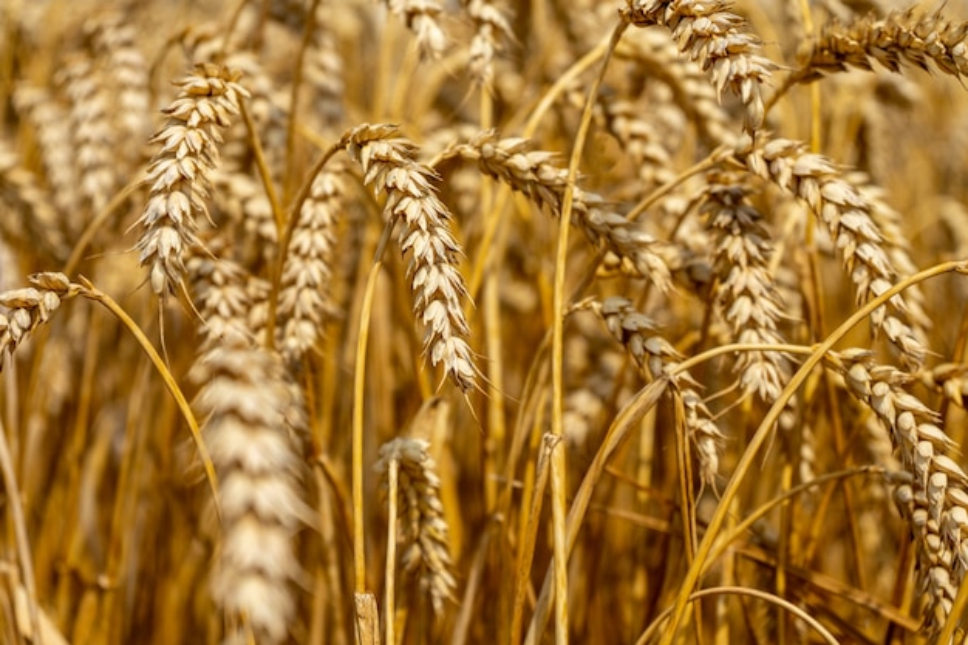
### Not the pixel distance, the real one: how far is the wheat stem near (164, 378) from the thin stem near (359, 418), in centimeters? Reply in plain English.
Taking depth into account, the wheat stem near (164, 378) and the thin stem near (359, 418) are 6.3 cm apart.

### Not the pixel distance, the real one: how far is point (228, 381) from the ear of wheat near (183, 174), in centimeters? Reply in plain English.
Taking depth into account, point (228, 381) and the ear of wheat near (183, 174) are 13.2 cm apart.

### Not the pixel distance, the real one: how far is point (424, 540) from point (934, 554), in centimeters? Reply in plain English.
Taking depth into account, point (424, 540) and point (934, 554) are 17.4 cm apart.

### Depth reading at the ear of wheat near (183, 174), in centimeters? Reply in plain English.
The ear of wheat near (183, 174) is at a depth of 48.9 cm.

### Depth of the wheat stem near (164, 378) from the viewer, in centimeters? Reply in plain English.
The wheat stem near (164, 378) appears at a camera distance of 50.2 cm.

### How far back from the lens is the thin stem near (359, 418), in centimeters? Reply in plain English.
The distance between the lens and the thin stem near (359, 418) is 51.5 cm.

